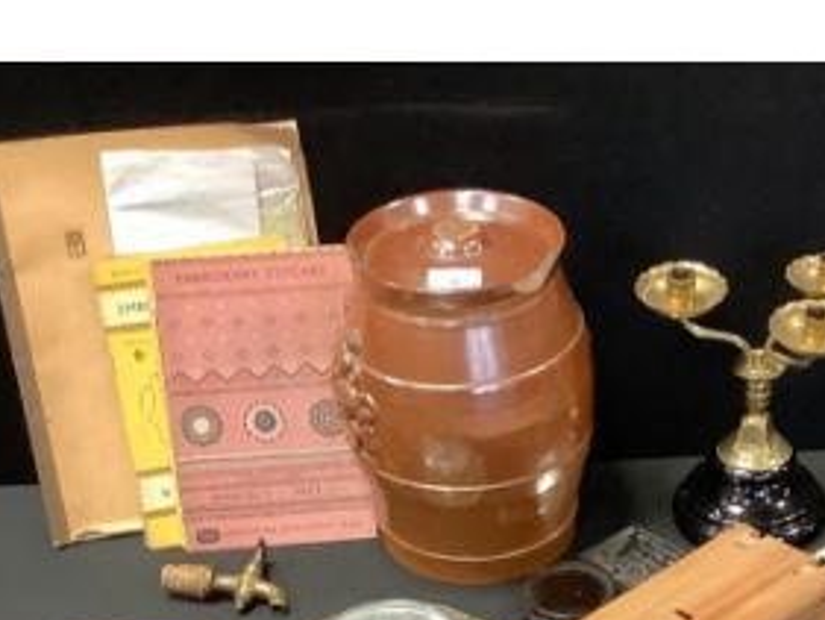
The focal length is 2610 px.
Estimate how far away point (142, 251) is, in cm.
195.4
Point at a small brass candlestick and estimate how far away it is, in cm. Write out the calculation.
Location: (758, 442)
Edge pixels: (747, 521), (791, 262)
Size in pixels = √((791 - 747)² + (521 - 262)²) = 263 px
True size ≈ 20.0 cm
Distance from the camera = focal length × true size / size in pixels = 2610 × 20.0 / 263 = 198.5 cm
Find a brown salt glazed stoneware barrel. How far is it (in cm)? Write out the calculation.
Location: (468, 383)
Edge pixels: (447, 192), (485, 583)
Size in pixels = √((485 - 447)² + (583 - 192)²) = 393 px
True size ≈ 28.5 cm
Distance from the camera = focal length × true size / size in pixels = 2610 × 28.5 / 393 = 189.3 cm
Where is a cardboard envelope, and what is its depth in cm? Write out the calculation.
Location: (68, 310)
Edge pixels: (54, 542), (107, 133)
Size in pixels = √((107 - 54)² + (542 - 133)²) = 412 px
True size ≈ 30.9 cm
Distance from the camera = focal length × true size / size in pixels = 2610 × 30.9 / 412 = 195.8 cm
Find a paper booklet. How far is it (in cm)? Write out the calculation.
Location: (259, 398)
Edge pixels: (239, 257), (280, 545)
Size in pixels = √((280 - 239)² + (545 - 257)²) = 291 px
True size ≈ 22.0 cm
Distance from the camera = focal length × true size / size in pixels = 2610 × 22.0 / 291 = 197.3 cm
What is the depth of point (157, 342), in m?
1.95
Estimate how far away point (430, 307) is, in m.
1.87
